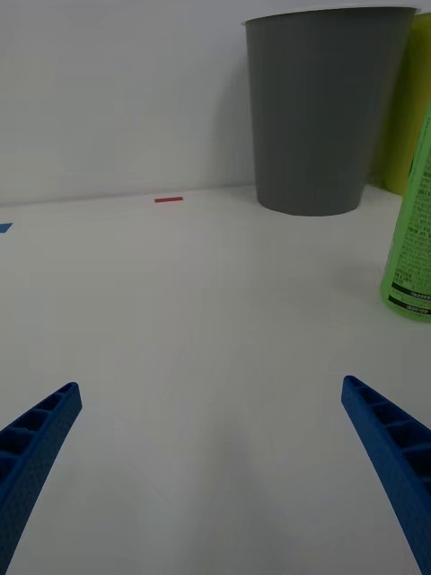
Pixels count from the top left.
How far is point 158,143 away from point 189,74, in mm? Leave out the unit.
111
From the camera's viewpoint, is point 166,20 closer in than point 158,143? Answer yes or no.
Yes
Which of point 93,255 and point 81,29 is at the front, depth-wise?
point 93,255
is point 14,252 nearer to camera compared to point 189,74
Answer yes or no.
Yes
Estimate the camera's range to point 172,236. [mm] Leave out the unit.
446
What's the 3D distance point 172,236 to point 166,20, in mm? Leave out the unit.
310
